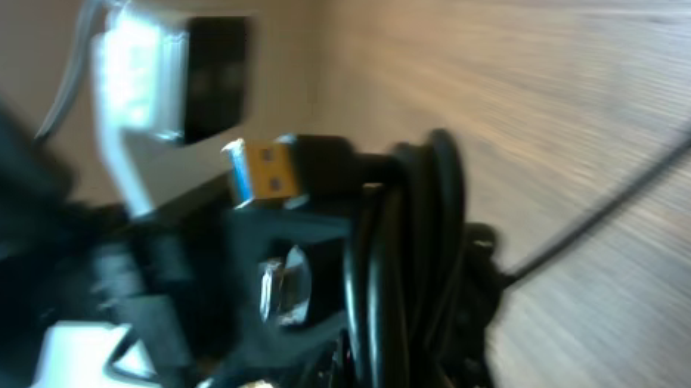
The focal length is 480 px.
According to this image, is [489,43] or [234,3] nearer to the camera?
[489,43]

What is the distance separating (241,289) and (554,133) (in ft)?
0.716

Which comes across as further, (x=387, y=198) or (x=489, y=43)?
(x=489, y=43)

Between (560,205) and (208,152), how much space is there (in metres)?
0.209

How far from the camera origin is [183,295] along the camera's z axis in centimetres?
15.4

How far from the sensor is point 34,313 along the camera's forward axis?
0.212m

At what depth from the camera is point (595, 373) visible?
26.2 centimetres

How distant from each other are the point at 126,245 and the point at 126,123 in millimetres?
39

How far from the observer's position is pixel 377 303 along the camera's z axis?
0.084 metres

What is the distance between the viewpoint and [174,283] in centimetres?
15.1

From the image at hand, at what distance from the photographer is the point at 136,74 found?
0.491 ft

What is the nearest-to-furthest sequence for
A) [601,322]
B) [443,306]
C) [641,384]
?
[443,306] < [641,384] < [601,322]

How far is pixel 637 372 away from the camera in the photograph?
23.6cm

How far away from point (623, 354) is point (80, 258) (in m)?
0.264

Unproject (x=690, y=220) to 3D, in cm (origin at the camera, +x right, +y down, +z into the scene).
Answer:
(15.7, 1.2, 20.5)

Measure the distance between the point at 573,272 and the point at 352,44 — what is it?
1.507ft

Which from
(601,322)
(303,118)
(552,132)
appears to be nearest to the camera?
(601,322)

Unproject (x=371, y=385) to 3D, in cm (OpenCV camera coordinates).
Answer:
(0.4, 3.2, 7.9)

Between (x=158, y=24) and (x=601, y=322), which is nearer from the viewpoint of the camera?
(x=158, y=24)

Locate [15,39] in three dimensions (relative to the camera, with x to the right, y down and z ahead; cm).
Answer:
(-48.0, -22.7, 72.8)

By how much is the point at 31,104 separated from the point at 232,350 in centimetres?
77.4

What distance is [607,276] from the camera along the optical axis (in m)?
0.251

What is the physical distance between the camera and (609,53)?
9.62 inches
